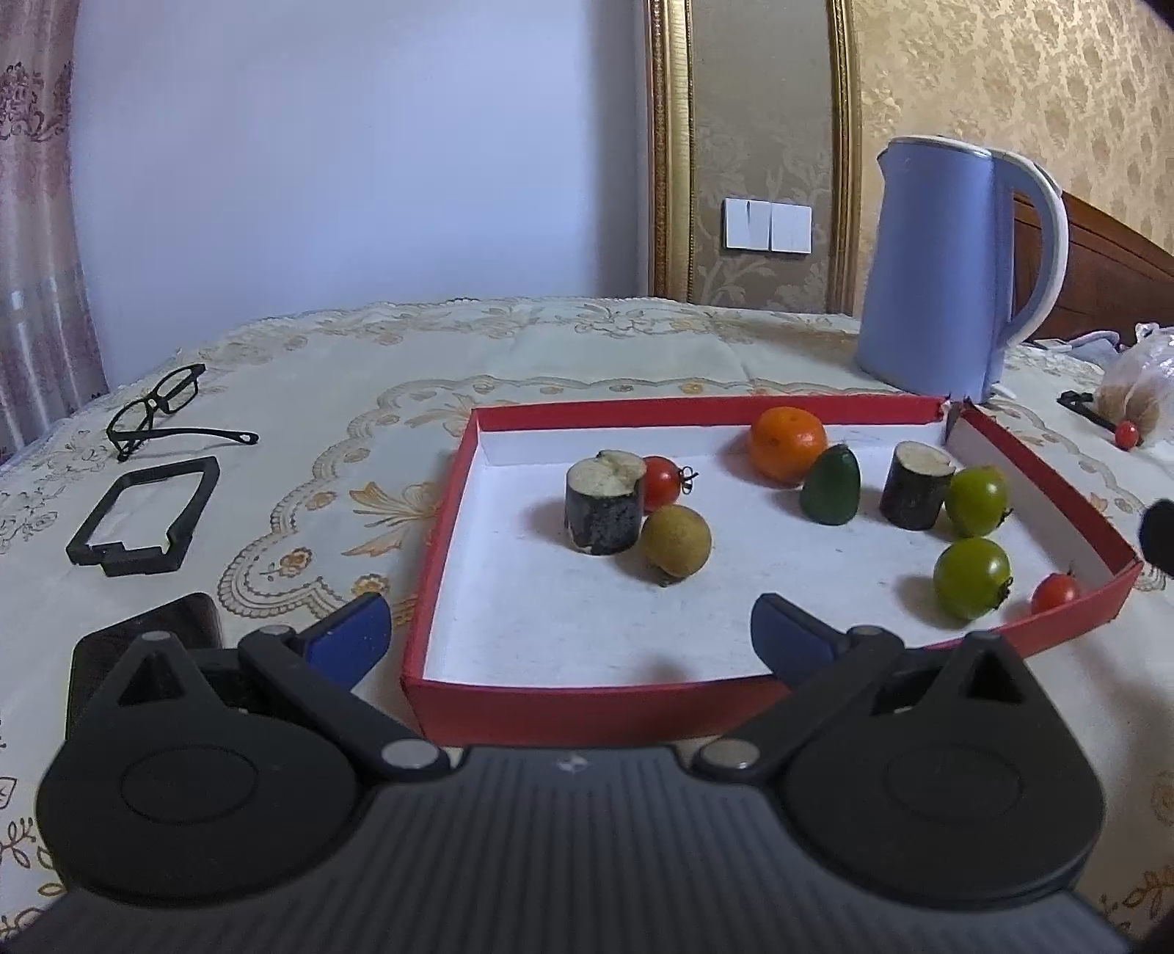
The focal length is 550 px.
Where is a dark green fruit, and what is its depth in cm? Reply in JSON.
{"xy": [829, 498], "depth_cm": 24.0}
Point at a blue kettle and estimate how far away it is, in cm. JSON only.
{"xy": [939, 326], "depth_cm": 37.8}
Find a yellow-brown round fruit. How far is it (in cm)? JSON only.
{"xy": [674, 538], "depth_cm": 20.6}
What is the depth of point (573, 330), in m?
0.541
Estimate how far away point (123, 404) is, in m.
0.444
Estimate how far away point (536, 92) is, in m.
0.808
